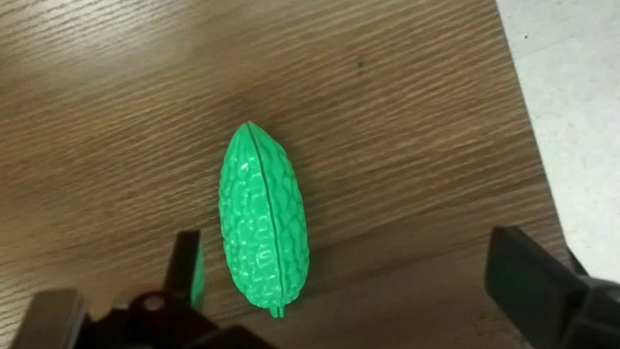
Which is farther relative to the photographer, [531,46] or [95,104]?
[531,46]

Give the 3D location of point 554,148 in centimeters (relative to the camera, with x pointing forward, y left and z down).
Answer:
(105.2, -45.9, -4.8)

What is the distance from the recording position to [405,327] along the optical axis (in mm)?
299

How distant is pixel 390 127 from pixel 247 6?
0.317ft

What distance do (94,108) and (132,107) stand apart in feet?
0.07

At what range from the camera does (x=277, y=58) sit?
0.27 m

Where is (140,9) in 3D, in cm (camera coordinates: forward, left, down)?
(27.0, 8.9, -8.6)

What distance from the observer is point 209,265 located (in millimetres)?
292

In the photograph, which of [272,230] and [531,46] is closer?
[272,230]

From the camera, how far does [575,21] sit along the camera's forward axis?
100.4 centimetres

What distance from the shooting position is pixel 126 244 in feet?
0.95

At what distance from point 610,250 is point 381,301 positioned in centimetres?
96.1

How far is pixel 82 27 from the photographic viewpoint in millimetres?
271

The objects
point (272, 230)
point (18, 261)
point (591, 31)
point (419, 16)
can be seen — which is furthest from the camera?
point (591, 31)

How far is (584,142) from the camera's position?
1.05 m

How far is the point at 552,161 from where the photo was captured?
1058mm

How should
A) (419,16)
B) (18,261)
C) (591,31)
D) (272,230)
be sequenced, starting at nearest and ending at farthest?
(272,230)
(419,16)
(18,261)
(591,31)

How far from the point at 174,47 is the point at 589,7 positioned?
0.95 m

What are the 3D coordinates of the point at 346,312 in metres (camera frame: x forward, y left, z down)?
(0.298, -0.020, 0.078)

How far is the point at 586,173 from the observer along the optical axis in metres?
1.06

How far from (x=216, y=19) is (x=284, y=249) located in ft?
0.41

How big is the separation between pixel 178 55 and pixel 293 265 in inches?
4.92
